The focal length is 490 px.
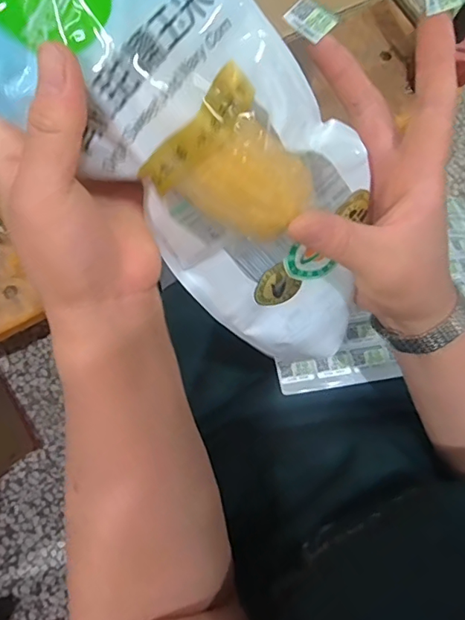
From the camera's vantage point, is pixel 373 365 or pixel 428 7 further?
pixel 373 365

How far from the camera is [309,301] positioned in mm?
278

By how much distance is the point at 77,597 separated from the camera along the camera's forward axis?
0.272 metres

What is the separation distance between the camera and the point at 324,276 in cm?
27.0

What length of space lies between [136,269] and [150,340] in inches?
1.43

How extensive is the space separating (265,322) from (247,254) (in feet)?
0.135

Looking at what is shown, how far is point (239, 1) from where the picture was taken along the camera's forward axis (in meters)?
0.189

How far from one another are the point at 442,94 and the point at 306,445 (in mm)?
255

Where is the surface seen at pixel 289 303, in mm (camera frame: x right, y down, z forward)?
(31, -5, 276)

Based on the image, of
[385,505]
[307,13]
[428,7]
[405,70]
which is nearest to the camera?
[428,7]

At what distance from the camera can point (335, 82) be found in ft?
0.812

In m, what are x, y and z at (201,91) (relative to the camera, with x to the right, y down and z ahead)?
(-0.012, -0.087, 0.186)

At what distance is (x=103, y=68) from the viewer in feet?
0.547

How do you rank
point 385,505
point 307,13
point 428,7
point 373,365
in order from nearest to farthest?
point 428,7 → point 307,13 → point 385,505 → point 373,365

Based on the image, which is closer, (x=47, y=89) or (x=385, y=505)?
(x=47, y=89)

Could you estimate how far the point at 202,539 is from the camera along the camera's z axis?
26.6 centimetres

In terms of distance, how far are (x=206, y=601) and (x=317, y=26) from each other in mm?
298

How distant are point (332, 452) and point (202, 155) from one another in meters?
0.251

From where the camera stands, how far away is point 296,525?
33.5 centimetres

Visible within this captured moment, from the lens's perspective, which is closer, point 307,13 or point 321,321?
point 307,13

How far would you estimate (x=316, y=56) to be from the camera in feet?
0.789

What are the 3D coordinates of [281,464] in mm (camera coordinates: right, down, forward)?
(34, 110, 378)

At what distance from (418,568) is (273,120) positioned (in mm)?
201
